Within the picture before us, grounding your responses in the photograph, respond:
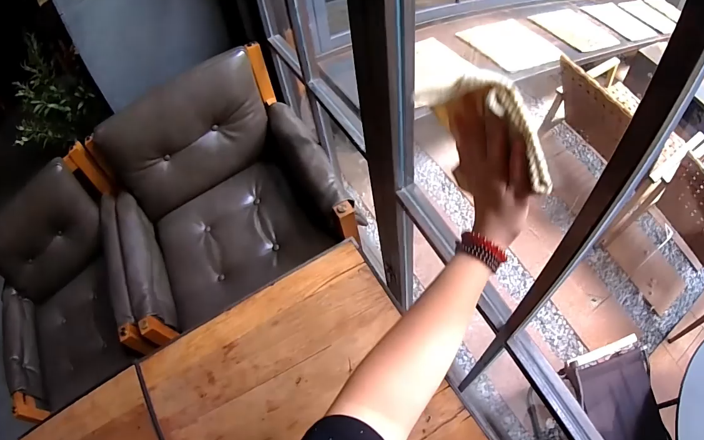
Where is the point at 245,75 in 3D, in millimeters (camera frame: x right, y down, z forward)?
(-345, -453, 1122)

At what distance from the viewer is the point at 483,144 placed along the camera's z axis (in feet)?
1.215

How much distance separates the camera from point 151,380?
29.20 inches

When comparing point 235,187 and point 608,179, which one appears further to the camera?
point 235,187

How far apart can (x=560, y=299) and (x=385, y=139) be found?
4.475ft

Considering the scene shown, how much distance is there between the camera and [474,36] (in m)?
1.773

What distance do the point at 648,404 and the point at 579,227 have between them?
1277 millimetres

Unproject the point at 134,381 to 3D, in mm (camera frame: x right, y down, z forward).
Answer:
(-530, 358, 744)

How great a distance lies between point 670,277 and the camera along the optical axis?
1.521 metres

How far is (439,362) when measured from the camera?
0.341m

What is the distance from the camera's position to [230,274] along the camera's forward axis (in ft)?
3.681

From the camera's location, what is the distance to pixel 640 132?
7.35 inches

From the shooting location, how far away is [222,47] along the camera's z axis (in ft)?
3.834

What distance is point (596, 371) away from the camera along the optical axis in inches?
42.56

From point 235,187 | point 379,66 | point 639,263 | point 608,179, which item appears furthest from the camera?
point 639,263

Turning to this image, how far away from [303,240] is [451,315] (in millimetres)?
902

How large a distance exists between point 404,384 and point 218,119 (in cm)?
106.9

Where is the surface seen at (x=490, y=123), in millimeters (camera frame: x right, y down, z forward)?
(135, -99, 359)

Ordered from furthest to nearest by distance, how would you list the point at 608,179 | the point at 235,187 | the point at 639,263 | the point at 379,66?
the point at 639,263 → the point at 235,187 → the point at 379,66 → the point at 608,179

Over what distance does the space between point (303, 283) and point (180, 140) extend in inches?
26.65

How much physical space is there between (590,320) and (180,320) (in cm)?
167.3
